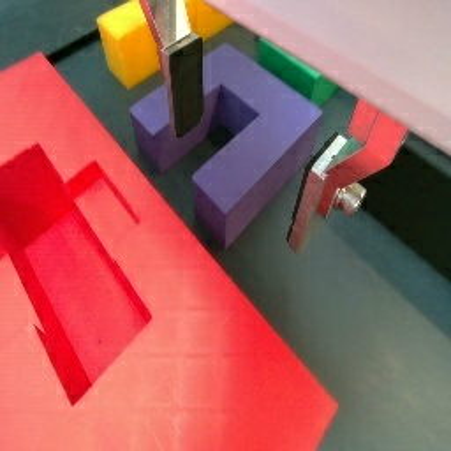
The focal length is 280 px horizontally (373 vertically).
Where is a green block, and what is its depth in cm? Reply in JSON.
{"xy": [302, 78], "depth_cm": 22.4}
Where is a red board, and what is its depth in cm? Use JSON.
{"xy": [207, 372], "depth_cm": 9.7}
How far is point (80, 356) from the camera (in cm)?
14.3
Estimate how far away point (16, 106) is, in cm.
16.0
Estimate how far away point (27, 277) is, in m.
0.14
